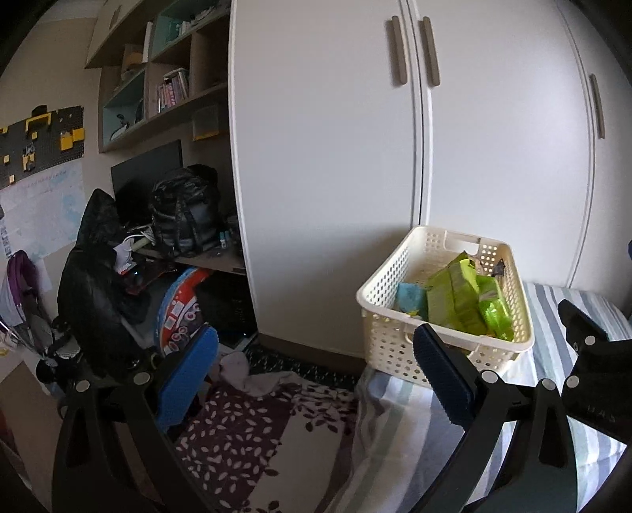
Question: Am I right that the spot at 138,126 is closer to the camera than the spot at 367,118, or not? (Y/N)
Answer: N.

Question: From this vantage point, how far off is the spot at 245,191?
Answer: Roughly 57.6 cm.

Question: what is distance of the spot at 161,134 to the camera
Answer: Roughly 117.0 cm.

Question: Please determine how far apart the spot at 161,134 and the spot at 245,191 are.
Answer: Roughly 116.5 cm.

